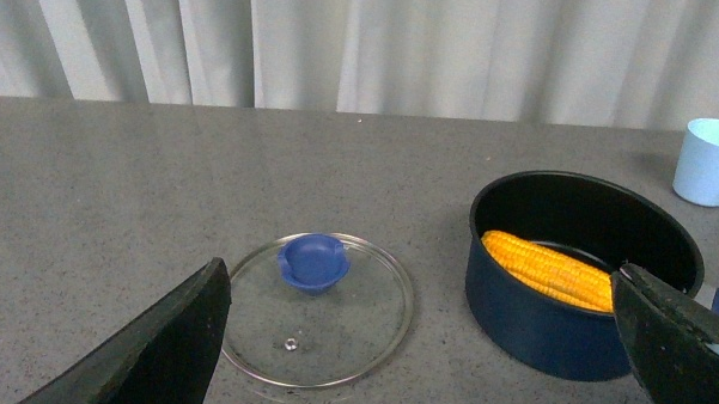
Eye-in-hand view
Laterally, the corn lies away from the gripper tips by 14.1 centimetres right.
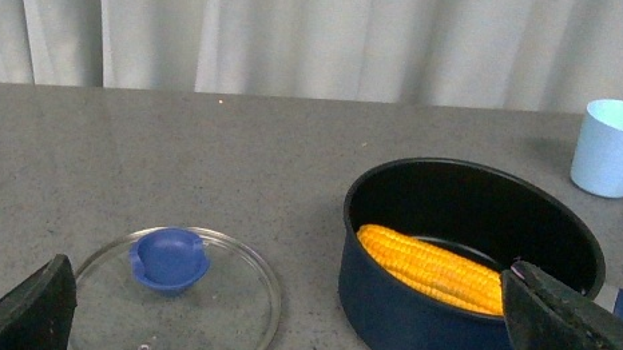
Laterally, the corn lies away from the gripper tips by 14.4 centimetres right.
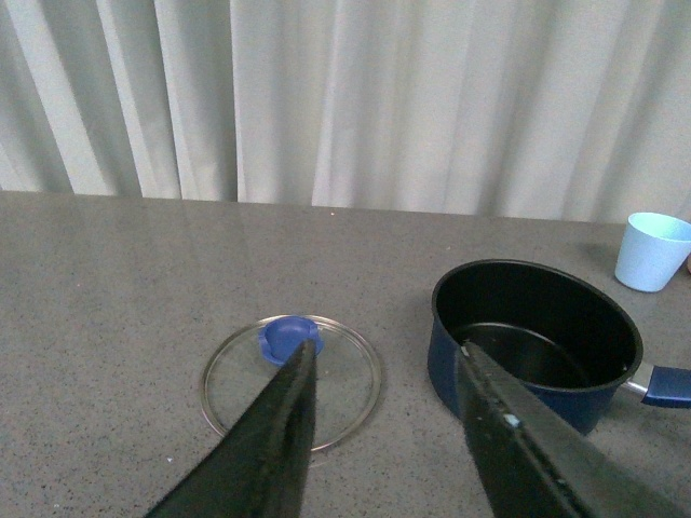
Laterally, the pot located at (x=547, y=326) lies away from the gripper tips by 20.3 centimetres right.
